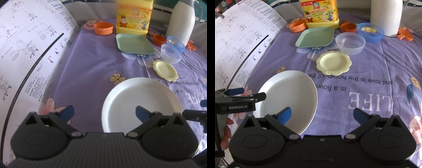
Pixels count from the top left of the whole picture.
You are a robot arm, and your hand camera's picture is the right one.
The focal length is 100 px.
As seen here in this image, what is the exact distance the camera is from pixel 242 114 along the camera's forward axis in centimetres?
24.3

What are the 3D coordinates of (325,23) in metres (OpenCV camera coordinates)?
(0.015, -0.265, 0.348)

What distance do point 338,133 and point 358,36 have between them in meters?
0.287

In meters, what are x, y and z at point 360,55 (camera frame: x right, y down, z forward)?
(0.117, -0.091, 0.268)

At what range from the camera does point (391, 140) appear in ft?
0.137

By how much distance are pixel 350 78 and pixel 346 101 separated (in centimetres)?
6.3

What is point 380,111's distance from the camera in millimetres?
178

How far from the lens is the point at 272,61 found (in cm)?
33.7

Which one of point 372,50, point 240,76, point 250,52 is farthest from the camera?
point 250,52

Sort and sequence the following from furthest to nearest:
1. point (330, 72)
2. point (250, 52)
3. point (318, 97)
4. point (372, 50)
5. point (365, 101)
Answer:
point (250, 52), point (372, 50), point (330, 72), point (318, 97), point (365, 101)

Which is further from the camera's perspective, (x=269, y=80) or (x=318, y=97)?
(x=269, y=80)

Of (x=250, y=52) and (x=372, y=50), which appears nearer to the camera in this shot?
(x=372, y=50)

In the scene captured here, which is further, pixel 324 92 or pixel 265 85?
pixel 265 85

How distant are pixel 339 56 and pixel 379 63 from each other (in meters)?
0.124

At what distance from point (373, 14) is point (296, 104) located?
451mm

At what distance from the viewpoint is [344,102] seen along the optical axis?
20.6 cm

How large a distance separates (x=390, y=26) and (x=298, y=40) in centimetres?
39.4

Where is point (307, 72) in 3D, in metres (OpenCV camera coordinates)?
(-0.041, -0.037, 0.268)

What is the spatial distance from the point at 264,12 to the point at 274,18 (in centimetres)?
9.6

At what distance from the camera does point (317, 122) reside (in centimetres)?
19.3

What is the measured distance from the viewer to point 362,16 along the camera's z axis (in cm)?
39.1

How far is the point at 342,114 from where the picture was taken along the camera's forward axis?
19.4cm

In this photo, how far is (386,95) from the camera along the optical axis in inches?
7.54
